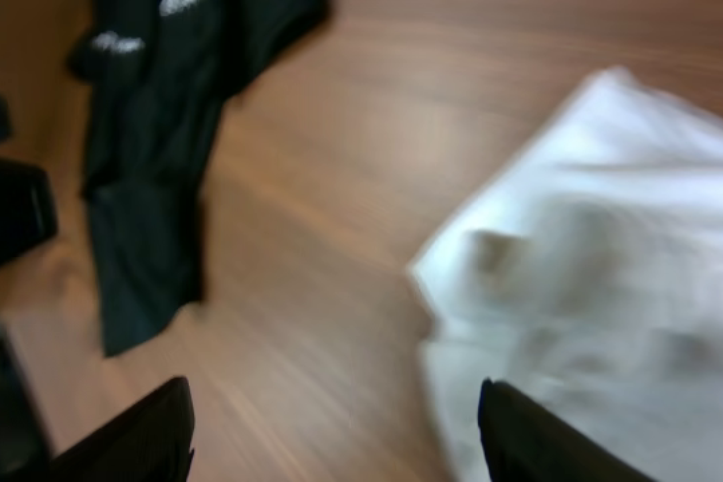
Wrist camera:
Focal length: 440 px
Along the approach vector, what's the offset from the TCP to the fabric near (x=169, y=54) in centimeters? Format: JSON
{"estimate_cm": 38.7}
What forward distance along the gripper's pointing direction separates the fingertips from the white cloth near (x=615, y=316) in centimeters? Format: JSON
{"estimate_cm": 7.8}
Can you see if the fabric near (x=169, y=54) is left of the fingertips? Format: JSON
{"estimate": true}
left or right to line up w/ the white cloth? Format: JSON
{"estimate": "right"}
